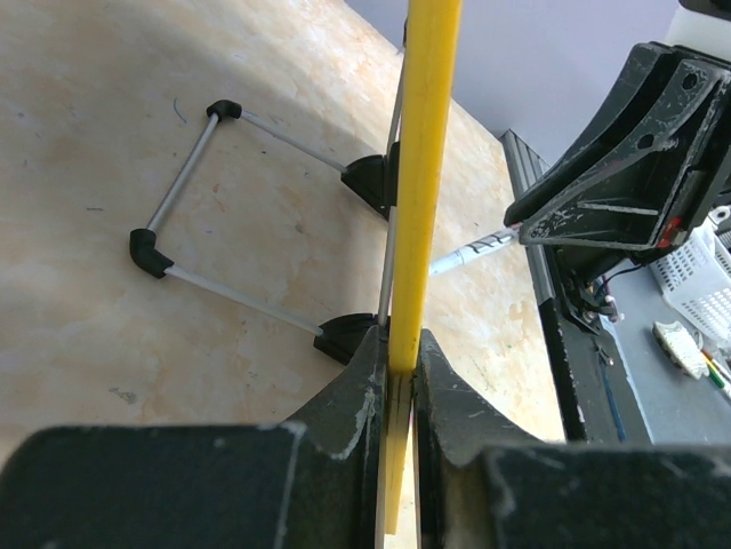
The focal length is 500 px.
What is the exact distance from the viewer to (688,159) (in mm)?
243

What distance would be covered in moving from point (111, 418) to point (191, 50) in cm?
26.7

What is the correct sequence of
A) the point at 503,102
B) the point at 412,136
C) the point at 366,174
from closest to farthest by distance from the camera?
1. the point at 412,136
2. the point at 366,174
3. the point at 503,102

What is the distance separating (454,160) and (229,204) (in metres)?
0.339

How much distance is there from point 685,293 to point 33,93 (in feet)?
3.071

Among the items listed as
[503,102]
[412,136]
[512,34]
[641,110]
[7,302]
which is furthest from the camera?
[503,102]

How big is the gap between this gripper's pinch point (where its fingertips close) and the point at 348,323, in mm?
127

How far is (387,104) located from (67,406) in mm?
438

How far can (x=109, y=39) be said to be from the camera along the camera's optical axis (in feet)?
0.999

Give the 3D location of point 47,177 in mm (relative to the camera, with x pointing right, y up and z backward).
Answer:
(-141, 43, -227)

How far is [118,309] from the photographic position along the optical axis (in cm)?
21.4

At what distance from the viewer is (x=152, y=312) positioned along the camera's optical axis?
0.730 feet

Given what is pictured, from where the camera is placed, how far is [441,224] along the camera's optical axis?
1.483ft

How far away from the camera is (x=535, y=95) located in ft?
2.463

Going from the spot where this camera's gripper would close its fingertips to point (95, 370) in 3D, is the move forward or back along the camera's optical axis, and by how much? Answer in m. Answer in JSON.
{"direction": "forward", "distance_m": 0.045}

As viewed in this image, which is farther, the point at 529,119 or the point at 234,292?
the point at 529,119

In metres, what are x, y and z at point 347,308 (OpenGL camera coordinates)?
(-0.010, -0.021, -0.306)

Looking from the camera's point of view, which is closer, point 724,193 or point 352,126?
point 724,193

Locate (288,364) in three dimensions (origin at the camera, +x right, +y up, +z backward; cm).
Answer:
(-3.9, -4.5, -25.4)

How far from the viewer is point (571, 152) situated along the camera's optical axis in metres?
0.270

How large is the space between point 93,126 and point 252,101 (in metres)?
0.130

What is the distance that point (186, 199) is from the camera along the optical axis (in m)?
0.272

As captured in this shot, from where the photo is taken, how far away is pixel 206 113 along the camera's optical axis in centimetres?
32.4

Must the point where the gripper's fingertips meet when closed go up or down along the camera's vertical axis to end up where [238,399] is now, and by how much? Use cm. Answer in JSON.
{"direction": "down", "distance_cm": 3.7}

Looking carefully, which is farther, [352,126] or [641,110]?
[352,126]

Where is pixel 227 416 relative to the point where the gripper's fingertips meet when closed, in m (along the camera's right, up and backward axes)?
(-0.070, -0.042, -0.068)

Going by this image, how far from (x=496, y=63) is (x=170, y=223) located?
0.626m
